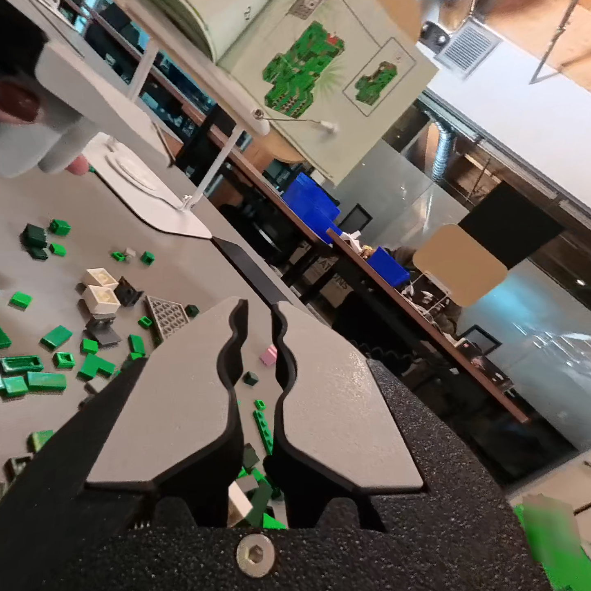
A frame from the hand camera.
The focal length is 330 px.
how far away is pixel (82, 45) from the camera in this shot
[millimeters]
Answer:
724 mm
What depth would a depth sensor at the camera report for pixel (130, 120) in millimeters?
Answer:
140 mm
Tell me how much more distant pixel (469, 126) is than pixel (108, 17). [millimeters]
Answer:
770 mm
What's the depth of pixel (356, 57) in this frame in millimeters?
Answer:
423 mm
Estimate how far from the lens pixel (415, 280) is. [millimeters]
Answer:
1670 mm
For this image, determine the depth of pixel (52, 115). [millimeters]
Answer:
133 mm
